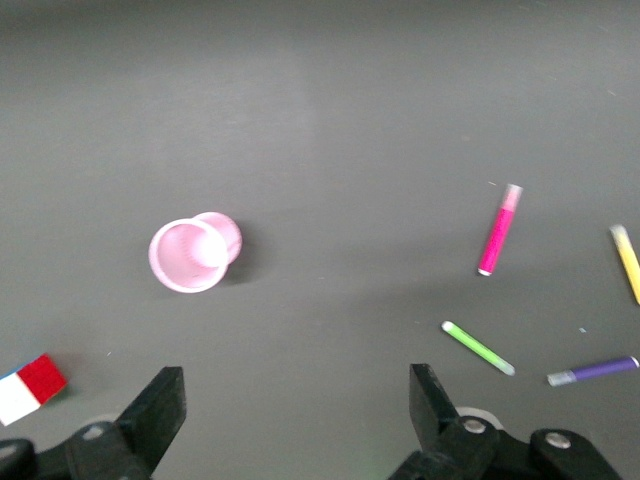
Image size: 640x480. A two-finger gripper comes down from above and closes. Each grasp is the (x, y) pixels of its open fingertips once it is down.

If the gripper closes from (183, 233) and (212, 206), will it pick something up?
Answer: No

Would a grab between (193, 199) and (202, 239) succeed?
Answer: Yes

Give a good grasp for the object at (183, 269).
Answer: [[199, 261], [199, 302]]

